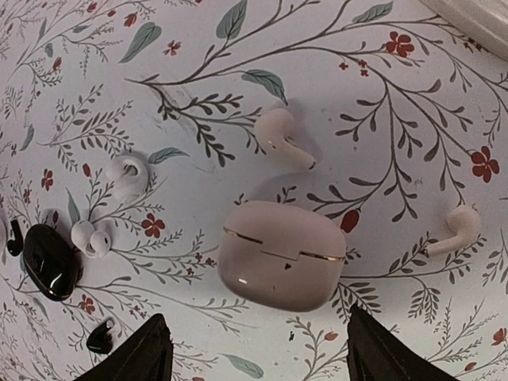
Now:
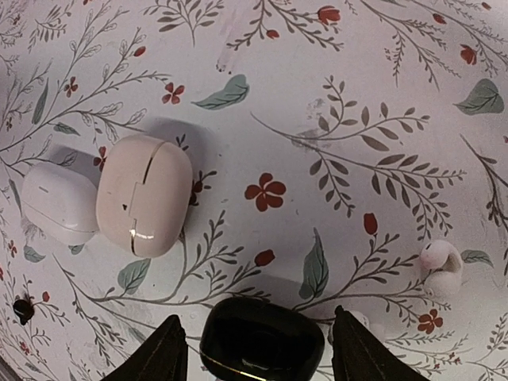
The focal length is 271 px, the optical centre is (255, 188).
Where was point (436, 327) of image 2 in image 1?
[160, 229]
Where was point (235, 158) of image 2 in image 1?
[35, 169]
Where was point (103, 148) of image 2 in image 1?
out of view
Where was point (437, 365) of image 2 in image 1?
[190, 270]
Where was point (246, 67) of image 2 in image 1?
[32, 119]
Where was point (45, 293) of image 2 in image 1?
[4, 303]
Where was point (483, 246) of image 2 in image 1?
[168, 143]
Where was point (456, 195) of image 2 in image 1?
[129, 120]
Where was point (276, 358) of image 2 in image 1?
[53, 271]
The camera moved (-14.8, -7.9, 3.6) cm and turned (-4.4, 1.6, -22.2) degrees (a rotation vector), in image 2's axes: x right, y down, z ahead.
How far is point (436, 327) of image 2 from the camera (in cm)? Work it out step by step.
Match in image 1: (160, 229)
Lens distortion: too large to triangulate
Depth ≈ 10.2 cm
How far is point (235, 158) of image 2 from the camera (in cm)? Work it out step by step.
Match in image 1: (35, 169)
Lens distortion: too large to triangulate
Depth ≈ 12.0 cm
